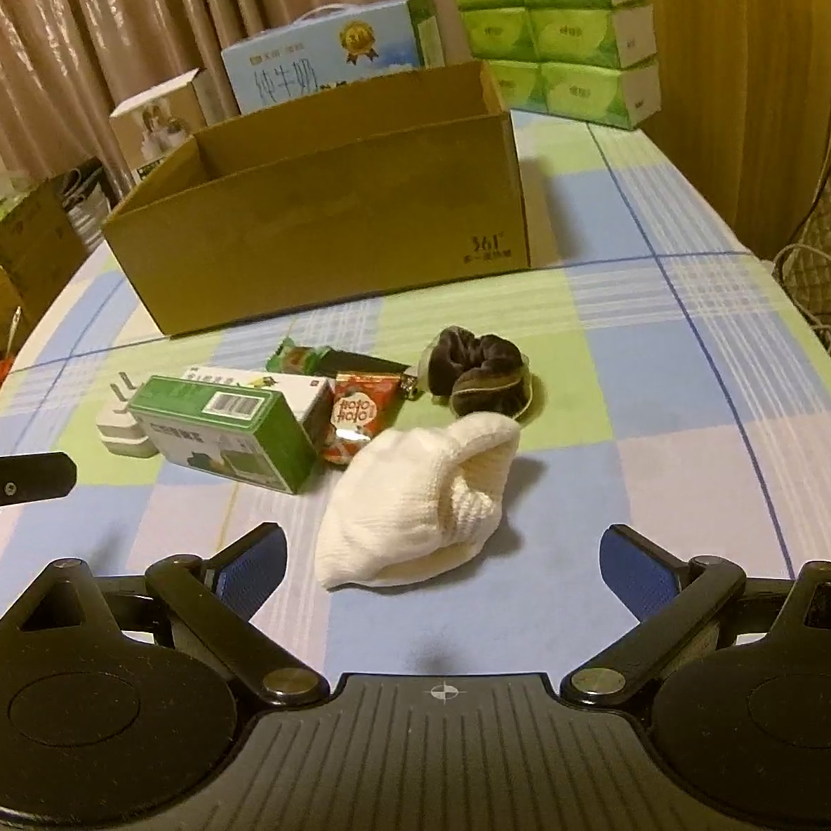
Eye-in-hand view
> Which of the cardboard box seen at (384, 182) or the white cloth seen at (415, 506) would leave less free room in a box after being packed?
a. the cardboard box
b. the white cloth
a.
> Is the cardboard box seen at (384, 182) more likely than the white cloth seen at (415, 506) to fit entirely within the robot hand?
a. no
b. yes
a.
